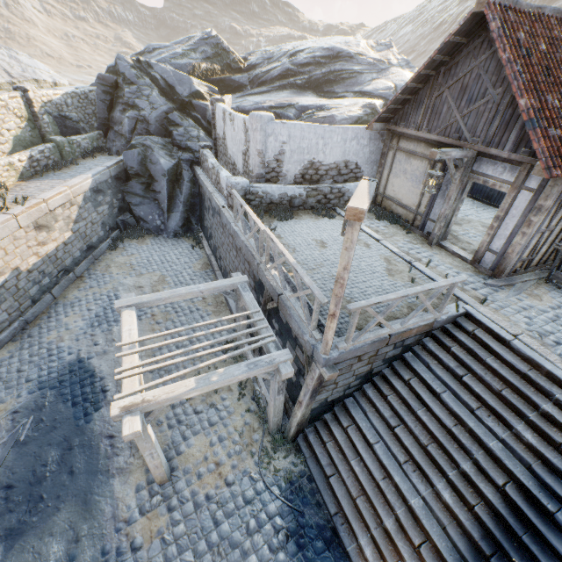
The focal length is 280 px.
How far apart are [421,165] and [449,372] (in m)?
6.77

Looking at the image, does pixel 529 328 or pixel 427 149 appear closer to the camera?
pixel 529 328

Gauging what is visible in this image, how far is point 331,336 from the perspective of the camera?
16.8ft

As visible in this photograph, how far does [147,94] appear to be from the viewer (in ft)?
50.5

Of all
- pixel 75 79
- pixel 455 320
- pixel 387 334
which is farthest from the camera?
pixel 75 79

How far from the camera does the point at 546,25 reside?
6.88m

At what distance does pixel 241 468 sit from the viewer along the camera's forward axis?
672 centimetres

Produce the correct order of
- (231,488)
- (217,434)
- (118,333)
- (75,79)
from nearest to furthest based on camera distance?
(231,488) < (217,434) < (118,333) < (75,79)

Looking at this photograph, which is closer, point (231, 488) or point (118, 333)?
point (231, 488)

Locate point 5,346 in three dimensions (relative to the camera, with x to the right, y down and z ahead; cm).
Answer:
(-897, 213, 916)

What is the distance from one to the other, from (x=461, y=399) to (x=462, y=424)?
478 millimetres

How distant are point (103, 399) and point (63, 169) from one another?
1205 cm

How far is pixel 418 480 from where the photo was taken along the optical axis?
561 centimetres

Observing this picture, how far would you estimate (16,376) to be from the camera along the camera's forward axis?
27.3 feet

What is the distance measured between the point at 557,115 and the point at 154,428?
12.1 m

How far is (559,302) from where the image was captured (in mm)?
7289

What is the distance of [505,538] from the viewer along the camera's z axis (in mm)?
4664

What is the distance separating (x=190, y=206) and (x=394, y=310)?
1298 cm

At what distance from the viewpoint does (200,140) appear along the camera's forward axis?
51.5 feet

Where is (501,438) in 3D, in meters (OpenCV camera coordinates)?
(4.18, 2.99, 5.32)

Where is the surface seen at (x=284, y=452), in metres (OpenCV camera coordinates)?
(0.08, 4.31, 7.06)

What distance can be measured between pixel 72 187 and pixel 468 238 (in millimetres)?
15793

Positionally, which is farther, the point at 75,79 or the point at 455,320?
the point at 75,79
